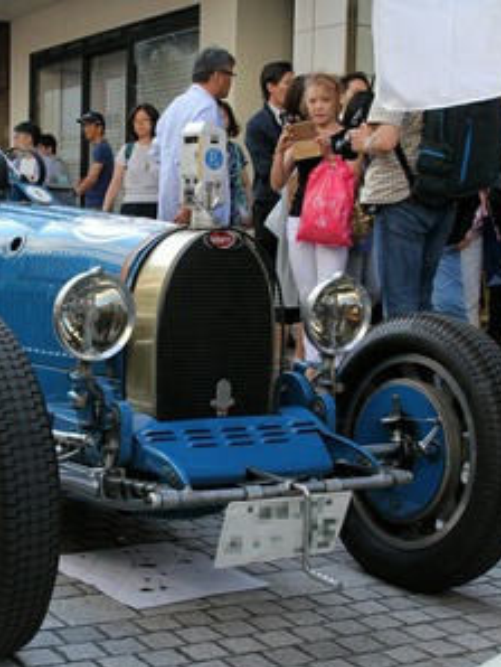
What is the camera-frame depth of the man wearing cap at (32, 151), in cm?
575.0
